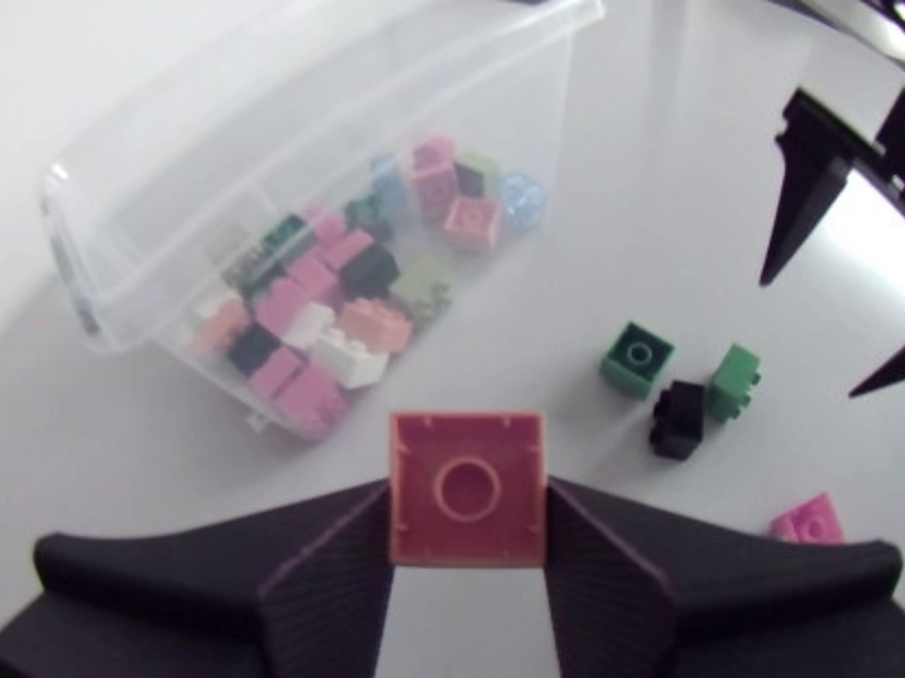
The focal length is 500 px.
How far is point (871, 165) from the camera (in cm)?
15.2
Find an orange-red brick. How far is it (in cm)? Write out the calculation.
Location: (468, 486)
Opposite edges: (467, 414), (467, 567)
Apparent span = 567 - 414 = 153 px
Physical span ≈ 3.2 cm
Depth = focal length × physical span / apparent span = 500 × 3.2 / 153 = 10.5 cm
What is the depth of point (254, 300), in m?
0.174
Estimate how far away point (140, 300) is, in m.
0.120
